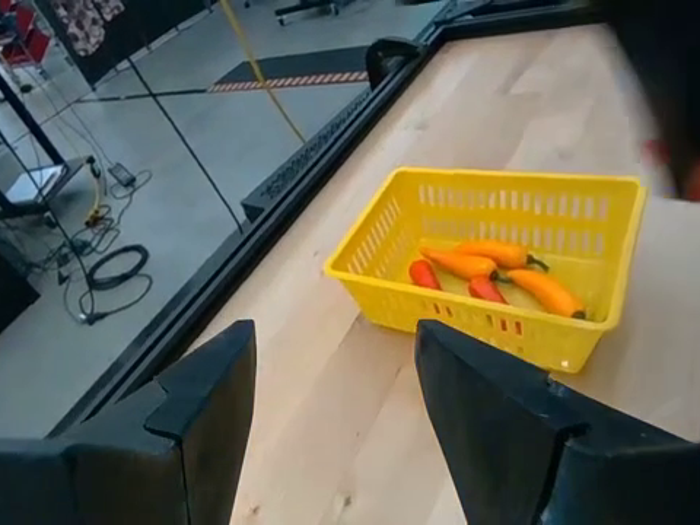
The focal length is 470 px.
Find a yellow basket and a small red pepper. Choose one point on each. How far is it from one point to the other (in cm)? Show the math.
Yellow basket: at (563, 213), depth ≈ 28.7 cm
Small red pepper: at (486, 286), depth ≈ 29.7 cm
Offset in the image plane ≈ 6.2 cm
Depth offset = 29.7 − 28.7 = 1.0 cm
Distance = √(offset in the image plane² + depth offset²) = √(6.2² + 1.0²) = 6.3 cm
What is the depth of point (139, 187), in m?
2.71
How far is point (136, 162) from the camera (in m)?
2.98
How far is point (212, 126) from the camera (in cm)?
299.4
